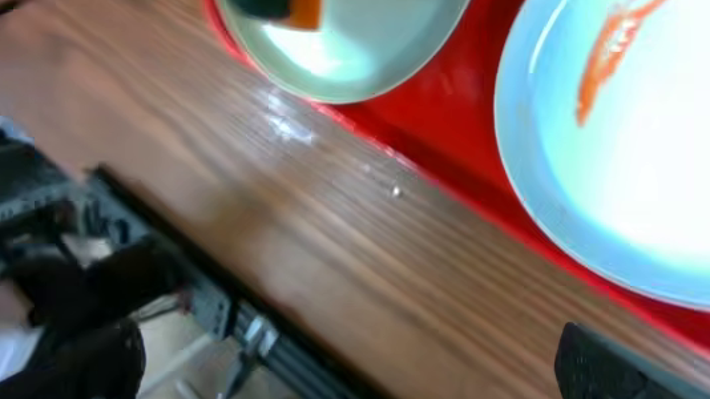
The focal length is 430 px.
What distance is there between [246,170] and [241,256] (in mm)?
90

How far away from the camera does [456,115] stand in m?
0.25

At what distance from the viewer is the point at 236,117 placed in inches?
13.68

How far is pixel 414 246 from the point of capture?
0.30m

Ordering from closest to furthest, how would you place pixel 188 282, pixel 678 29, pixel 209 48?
1. pixel 678 29
2. pixel 209 48
3. pixel 188 282

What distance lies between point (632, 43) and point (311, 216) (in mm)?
235

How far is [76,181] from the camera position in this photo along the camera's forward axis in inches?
20.73

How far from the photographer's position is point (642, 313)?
0.23 m

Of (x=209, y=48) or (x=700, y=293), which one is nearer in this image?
(x=700, y=293)

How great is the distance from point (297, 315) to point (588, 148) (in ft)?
0.91

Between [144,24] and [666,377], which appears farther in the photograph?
[144,24]

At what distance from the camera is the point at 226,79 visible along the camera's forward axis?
1.108 ft

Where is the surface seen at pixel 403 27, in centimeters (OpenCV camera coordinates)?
(2.8, -10.0, 24.7)

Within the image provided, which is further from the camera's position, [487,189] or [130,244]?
[130,244]

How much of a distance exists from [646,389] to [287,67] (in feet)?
0.89

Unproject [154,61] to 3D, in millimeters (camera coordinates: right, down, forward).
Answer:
(-177, -122, 374)

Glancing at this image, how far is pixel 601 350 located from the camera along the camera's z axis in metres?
0.08

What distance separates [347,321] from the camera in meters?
0.36

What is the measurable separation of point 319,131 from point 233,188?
0.12 m

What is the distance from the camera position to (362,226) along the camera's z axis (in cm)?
32.0

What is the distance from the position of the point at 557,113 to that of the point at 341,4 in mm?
142

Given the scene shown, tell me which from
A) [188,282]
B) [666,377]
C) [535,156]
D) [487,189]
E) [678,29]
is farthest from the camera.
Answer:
[188,282]

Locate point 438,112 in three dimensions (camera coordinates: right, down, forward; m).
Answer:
(0.050, -0.052, 0.257)
